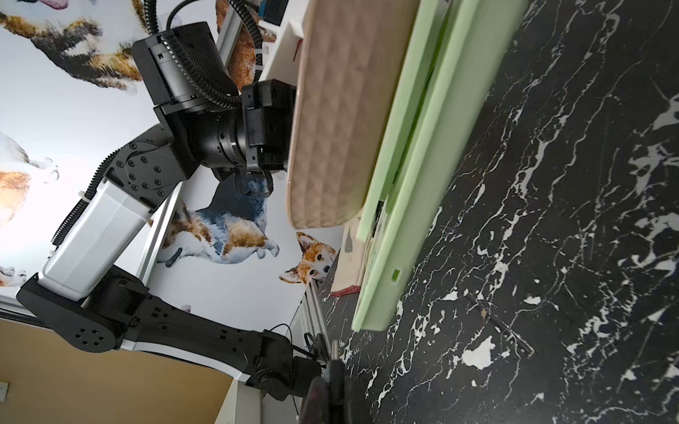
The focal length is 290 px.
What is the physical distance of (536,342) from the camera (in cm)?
25.1

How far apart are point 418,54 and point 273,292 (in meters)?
0.81

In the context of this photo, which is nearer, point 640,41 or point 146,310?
point 640,41

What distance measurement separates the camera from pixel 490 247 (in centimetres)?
33.3

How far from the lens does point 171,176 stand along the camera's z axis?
0.29 metres

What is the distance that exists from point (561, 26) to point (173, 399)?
1380 mm

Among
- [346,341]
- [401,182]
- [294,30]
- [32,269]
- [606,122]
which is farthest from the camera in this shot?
[32,269]

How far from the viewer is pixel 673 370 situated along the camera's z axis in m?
0.18

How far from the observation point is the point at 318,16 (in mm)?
102

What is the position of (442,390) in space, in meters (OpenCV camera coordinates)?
(0.114, 0.185, 0.316)

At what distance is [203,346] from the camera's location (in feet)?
1.44

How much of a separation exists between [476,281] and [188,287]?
28.35 inches

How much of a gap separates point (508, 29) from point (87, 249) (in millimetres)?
405

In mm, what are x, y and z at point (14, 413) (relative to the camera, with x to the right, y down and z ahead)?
(-1026, 596, 904)

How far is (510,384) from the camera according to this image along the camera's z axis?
257mm

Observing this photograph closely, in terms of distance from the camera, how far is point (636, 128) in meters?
0.25

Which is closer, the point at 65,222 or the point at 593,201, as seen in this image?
the point at 593,201

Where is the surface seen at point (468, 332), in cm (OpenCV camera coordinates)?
(14.2, 12.4, 31.7)

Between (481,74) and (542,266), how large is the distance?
0.24m

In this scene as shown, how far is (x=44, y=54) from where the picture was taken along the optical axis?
59.0 cm

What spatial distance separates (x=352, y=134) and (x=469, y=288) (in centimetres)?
28.4

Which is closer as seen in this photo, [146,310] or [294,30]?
[294,30]

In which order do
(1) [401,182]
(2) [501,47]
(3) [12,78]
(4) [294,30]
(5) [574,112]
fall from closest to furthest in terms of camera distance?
(2) [501,47] < (1) [401,182] < (4) [294,30] < (5) [574,112] < (3) [12,78]
